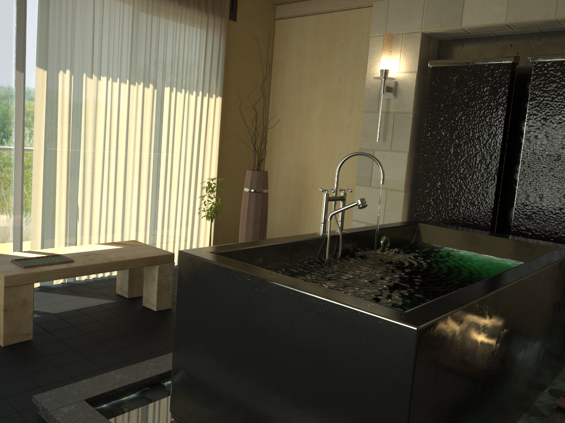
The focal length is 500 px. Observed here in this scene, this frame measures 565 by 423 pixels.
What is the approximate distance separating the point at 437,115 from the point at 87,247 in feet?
8.97

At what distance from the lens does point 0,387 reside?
7.63ft

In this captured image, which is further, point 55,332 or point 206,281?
point 55,332

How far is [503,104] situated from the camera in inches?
137

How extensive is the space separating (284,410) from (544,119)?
2.69 m

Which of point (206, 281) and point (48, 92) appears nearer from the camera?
point (206, 281)

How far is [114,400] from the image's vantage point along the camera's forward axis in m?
2.27

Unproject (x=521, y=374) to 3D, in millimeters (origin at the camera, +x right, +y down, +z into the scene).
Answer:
(1064, 728, 2253)

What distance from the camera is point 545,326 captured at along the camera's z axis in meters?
2.47

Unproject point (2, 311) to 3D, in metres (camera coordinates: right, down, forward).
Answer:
(-1.51, 0.54, 2.71)

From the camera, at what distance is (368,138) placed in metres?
4.19

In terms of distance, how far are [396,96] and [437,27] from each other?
1.89 ft

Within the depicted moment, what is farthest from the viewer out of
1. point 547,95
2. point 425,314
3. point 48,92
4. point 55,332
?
point 48,92

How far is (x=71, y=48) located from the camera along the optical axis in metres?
3.66

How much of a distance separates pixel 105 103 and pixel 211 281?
8.41ft

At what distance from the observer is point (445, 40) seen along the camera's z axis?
4027mm

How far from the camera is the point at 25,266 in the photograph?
286 centimetres

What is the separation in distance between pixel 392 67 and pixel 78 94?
245cm

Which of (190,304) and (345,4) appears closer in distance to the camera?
(190,304)

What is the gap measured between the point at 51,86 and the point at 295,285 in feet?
9.26

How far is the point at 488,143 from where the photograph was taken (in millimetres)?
3566

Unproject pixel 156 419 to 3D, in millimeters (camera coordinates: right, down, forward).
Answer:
(-535, 886, 2140)

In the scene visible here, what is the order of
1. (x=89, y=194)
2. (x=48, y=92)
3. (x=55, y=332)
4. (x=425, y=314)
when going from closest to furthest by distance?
1. (x=425, y=314)
2. (x=55, y=332)
3. (x=48, y=92)
4. (x=89, y=194)
